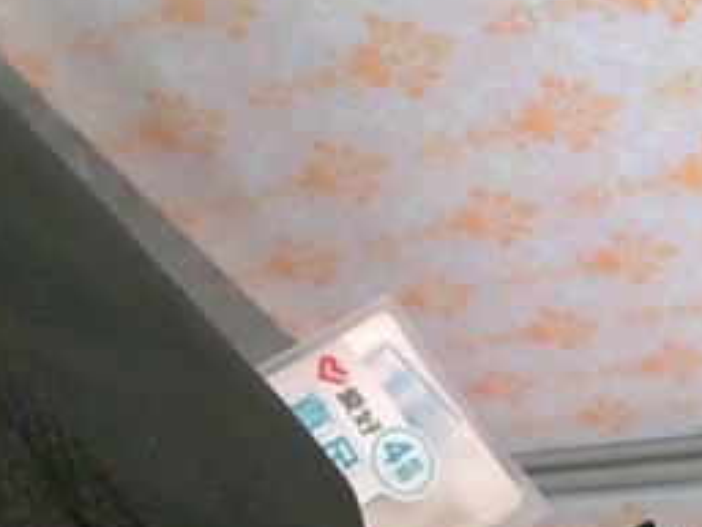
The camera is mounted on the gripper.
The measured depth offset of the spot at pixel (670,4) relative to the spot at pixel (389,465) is 6.9 in.
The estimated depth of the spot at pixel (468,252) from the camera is 26.4 in.
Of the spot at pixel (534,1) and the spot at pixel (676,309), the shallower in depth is the spot at pixel (534,1).
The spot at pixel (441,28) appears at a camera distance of 20.3 in.
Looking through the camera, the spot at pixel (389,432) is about 12.9 in away.
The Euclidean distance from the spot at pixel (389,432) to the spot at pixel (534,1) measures 9.8 in.
